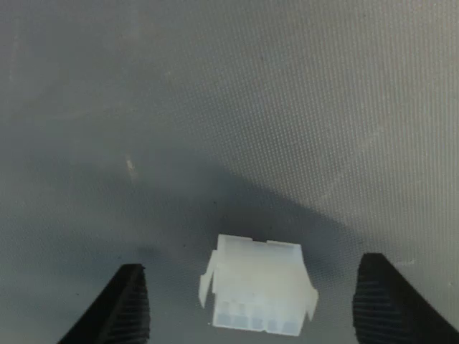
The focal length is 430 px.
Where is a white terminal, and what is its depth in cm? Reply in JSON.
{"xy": [263, 290], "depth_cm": 11.5}
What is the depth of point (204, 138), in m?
0.115
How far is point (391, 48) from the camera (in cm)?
10.1
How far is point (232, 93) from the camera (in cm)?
10.8
